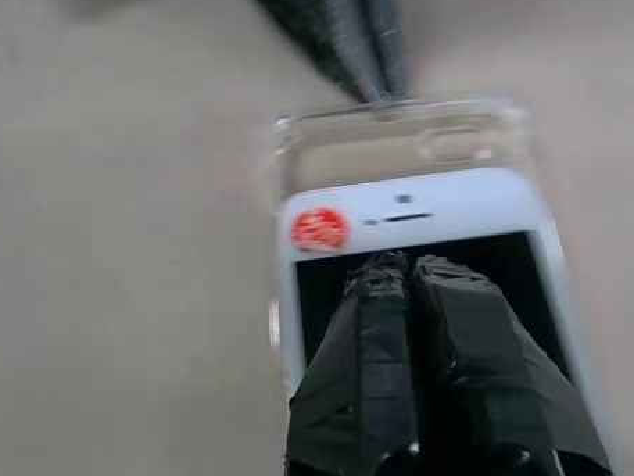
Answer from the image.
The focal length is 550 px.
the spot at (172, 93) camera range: 0.133 m
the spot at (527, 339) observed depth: 0.067 m
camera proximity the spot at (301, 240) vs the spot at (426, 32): The spot at (301, 240)
